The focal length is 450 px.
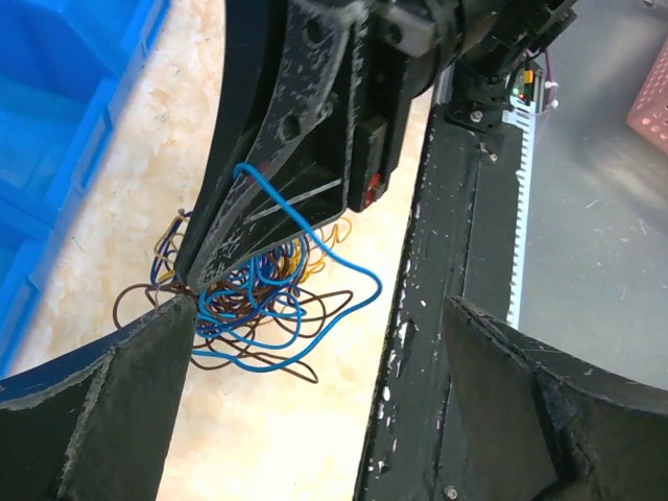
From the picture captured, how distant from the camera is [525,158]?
538 mm

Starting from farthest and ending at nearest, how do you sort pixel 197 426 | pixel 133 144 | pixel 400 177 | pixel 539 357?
pixel 400 177 > pixel 133 144 > pixel 197 426 > pixel 539 357

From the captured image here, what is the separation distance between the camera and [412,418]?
1.344ft

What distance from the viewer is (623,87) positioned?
24.69 inches

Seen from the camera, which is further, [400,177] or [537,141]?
[537,141]

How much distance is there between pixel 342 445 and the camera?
0.388m

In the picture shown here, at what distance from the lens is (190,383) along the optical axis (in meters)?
0.369

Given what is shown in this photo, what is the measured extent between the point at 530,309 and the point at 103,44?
0.469 metres

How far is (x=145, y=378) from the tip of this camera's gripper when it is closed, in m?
0.060

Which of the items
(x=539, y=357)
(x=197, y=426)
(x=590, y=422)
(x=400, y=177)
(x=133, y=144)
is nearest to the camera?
(x=590, y=422)

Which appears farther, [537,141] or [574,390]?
[537,141]

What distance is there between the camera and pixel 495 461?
106 mm

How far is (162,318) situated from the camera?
119 millimetres

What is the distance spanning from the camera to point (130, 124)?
0.423m

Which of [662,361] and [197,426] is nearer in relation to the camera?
[197,426]

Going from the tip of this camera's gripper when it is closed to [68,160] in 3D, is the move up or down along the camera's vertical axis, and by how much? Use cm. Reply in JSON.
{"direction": "up", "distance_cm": 9.0}

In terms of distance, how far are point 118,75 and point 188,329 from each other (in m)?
0.322

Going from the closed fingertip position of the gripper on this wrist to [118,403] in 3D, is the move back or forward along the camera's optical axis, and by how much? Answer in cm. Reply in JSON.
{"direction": "back", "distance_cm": 5.8}

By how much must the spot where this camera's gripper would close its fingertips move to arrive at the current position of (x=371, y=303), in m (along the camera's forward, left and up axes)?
(0.286, -0.041, -0.031)

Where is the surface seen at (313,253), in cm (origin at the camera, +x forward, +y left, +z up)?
(43.5, 2.0, -0.3)

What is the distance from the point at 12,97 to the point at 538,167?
21.90 inches

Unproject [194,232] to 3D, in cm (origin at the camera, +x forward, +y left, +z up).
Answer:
(17.8, 5.6, 0.7)

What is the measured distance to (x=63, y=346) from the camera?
0.351 m

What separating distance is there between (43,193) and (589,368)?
426 millimetres

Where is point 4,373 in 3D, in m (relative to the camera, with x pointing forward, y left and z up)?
(0.313, 0.238, -0.089)

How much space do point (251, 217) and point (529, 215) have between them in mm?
418

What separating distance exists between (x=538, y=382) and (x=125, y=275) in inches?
14.44
